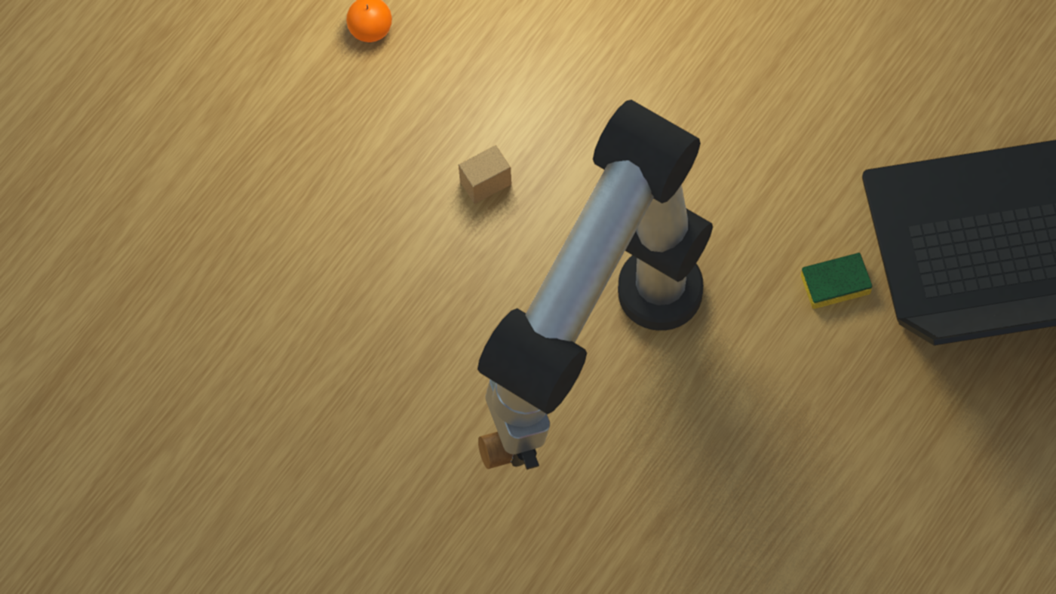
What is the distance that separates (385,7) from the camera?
12.397 ft

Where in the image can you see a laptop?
(969, 241)

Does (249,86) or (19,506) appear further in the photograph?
(249,86)

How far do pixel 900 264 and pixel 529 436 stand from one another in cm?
71.5

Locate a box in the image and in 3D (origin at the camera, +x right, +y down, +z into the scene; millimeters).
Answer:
(485, 174), at (-60, -171, 3660)

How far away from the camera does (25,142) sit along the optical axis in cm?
375.6

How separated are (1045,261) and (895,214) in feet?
0.711

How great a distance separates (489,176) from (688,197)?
0.284 meters

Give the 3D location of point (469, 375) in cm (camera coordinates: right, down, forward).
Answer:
(-8.0, 10.7, 359.3)

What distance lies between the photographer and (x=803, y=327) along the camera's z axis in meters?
3.613

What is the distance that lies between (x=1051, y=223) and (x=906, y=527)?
0.498m

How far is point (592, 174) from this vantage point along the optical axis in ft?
12.197

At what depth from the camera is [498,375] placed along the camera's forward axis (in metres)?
3.091

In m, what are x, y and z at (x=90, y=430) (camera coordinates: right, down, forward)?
(-0.595, 0.182, 3.569)

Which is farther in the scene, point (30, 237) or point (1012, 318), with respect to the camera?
point (30, 237)

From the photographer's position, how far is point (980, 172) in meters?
3.694

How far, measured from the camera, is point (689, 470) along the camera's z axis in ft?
11.577

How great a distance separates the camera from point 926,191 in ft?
12.083
